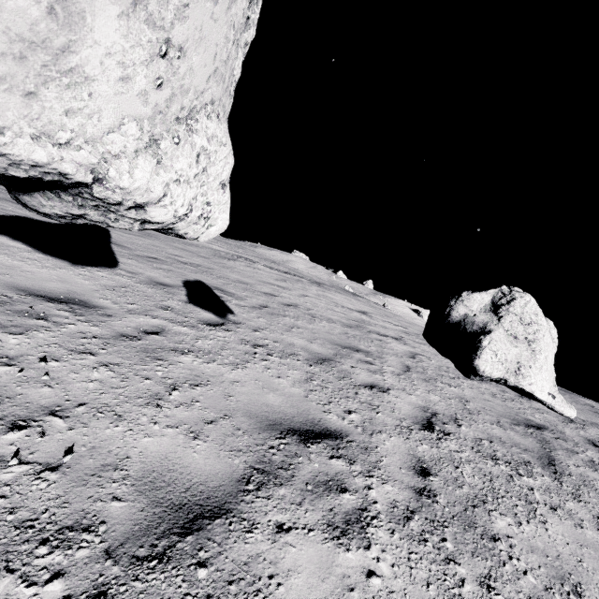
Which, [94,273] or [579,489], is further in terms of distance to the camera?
[94,273]

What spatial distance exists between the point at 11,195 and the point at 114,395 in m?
2.30

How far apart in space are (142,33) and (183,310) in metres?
5.49

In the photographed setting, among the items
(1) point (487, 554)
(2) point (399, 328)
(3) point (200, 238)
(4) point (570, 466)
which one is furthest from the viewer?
(2) point (399, 328)

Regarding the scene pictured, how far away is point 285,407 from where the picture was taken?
12.6ft

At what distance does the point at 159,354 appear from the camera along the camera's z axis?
4.02m

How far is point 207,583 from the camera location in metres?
1.74

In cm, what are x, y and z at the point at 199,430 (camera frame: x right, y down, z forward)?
(-97, 128, 291)

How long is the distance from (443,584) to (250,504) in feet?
5.15

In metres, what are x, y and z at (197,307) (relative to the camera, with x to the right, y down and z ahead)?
(-2.17, 0.17, 6.40)

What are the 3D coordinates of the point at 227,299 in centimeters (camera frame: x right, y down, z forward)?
(-187, 1, 782)

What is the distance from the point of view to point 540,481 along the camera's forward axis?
4324 millimetres

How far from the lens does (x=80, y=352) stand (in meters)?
3.44

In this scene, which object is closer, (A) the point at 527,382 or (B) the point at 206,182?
(B) the point at 206,182

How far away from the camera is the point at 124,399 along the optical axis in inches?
117

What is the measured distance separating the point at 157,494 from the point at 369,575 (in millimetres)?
1613

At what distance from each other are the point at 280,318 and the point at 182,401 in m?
4.74

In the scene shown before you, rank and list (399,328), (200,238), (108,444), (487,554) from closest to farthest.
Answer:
1. (200,238)
2. (108,444)
3. (487,554)
4. (399,328)

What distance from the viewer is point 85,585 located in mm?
1552

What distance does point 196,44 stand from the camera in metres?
1.04

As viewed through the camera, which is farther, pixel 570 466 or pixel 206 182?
pixel 570 466

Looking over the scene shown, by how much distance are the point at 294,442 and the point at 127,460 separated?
63.0 inches

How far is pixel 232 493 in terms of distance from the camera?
2.37 m
